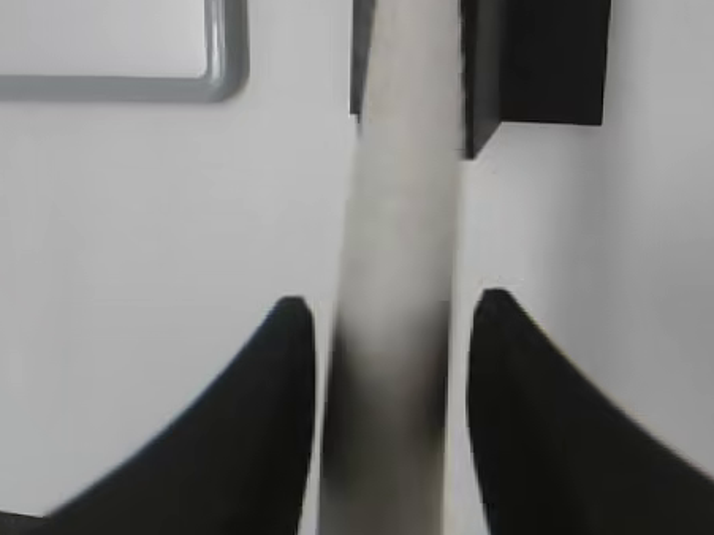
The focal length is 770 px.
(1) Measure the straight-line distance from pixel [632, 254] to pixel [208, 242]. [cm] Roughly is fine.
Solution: 14 centimetres
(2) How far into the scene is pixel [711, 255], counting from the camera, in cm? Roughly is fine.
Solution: 24 centimetres
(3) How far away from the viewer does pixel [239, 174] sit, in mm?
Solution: 264 millimetres
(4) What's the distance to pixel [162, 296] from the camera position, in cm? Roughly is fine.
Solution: 28 centimetres
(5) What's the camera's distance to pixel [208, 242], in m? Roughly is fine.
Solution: 0.27 metres
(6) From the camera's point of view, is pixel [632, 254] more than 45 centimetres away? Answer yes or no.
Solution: No
